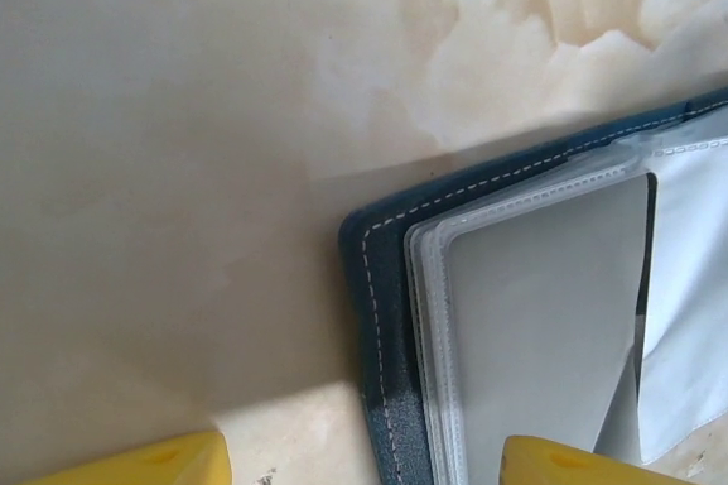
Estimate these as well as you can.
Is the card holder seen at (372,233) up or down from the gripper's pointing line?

up

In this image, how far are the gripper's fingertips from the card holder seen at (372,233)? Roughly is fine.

0.04 metres

